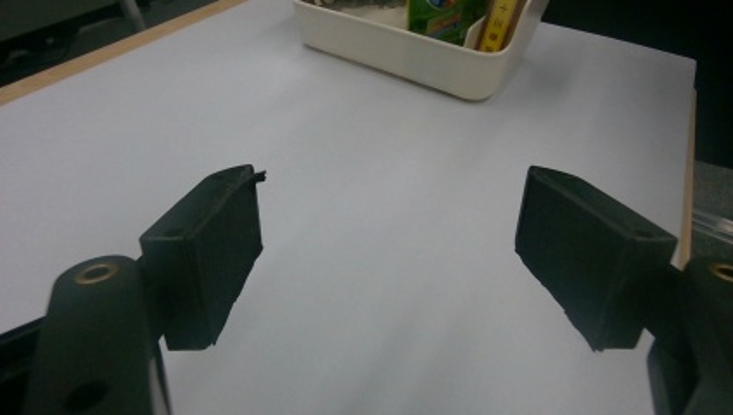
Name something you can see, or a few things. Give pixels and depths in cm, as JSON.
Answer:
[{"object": "bin", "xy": [415, 59], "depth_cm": 33.5}]

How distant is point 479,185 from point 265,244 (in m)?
0.154

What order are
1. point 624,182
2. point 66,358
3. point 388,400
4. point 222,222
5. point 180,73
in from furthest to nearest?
1. point 180,73
2. point 624,182
3. point 388,400
4. point 222,222
5. point 66,358

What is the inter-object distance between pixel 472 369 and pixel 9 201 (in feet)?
1.008

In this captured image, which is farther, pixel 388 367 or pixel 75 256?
pixel 75 256

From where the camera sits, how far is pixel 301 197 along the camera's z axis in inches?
10.15

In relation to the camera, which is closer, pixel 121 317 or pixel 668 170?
pixel 121 317

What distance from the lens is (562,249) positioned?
0.089 m

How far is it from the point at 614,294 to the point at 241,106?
318 mm

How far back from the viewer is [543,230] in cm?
9.5

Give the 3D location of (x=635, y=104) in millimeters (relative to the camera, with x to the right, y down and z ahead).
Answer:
(253, -97, 350)

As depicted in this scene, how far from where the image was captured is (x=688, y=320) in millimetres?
62

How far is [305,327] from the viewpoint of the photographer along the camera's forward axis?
196mm

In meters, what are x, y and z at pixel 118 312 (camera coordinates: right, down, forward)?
(-0.041, 0.017, 0.061)

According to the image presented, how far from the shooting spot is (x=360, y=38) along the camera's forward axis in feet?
1.154

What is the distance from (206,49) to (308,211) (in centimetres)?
26.2

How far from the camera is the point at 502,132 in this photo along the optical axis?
12.39 inches

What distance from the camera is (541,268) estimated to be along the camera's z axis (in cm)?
9.7
